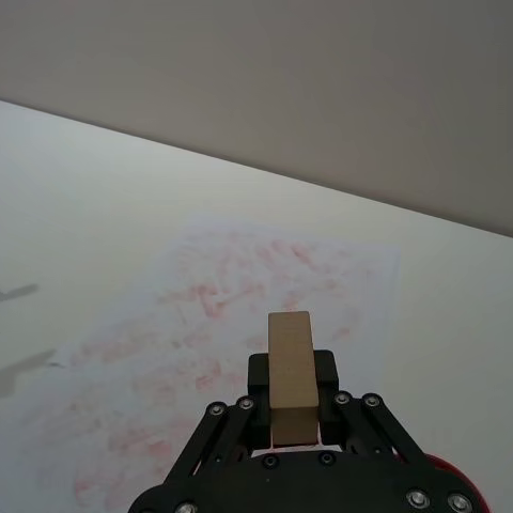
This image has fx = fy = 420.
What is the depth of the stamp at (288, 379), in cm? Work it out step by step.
Real size ≈ 1.7 cm
Endpoints: (268, 380), (316, 378)
Size in pixels = sqrt((316 - 268)^2 + (380 - 378)^2) = 48 px
Distance = focal length * real size / size in pixels = 420 * 1.7 / 48 = 14.9 cm
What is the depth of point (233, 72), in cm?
46.0
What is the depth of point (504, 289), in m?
0.346
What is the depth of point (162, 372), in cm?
26.6
